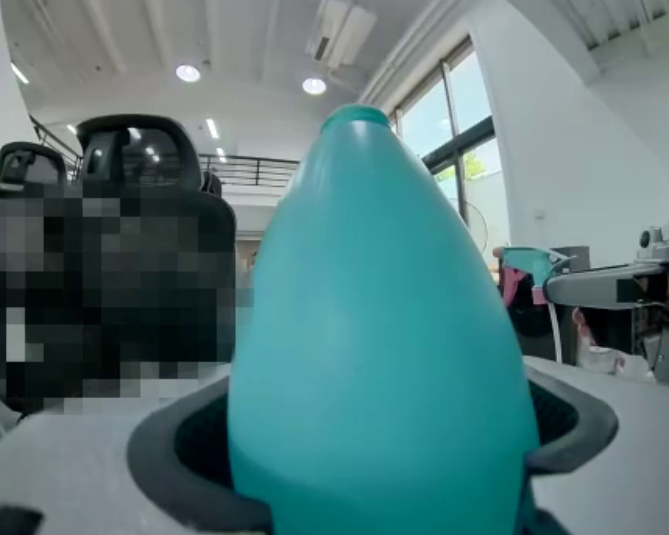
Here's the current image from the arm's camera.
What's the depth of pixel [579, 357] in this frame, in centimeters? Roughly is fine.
101 centimeters
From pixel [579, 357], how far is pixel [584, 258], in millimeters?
716 millimeters
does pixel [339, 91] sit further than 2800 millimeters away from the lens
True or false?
true
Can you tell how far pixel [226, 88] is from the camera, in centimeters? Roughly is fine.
488 centimeters
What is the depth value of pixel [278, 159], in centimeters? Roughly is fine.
565 centimeters
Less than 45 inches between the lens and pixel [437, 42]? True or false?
false
